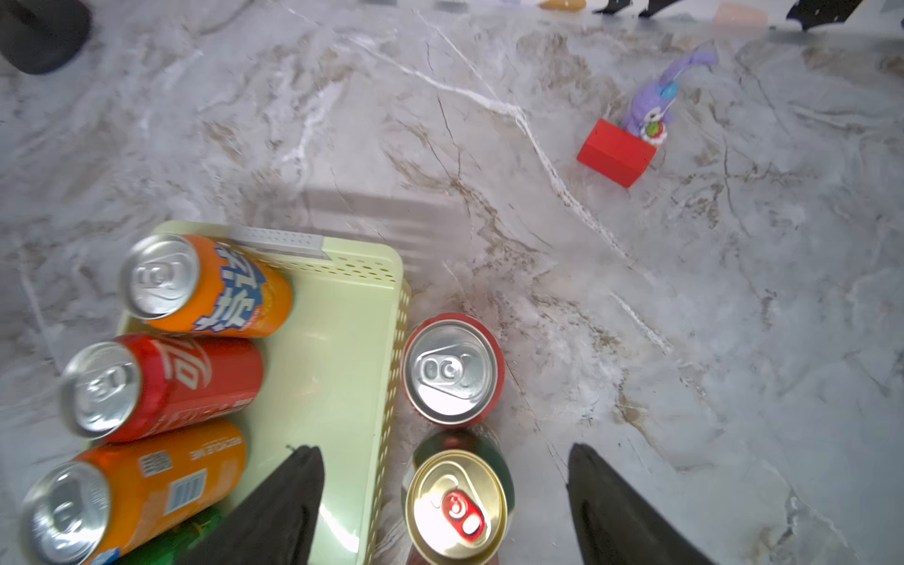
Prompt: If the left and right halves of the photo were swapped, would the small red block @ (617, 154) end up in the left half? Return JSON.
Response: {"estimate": "yes"}

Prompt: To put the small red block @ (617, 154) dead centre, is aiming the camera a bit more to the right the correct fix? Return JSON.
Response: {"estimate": "yes"}

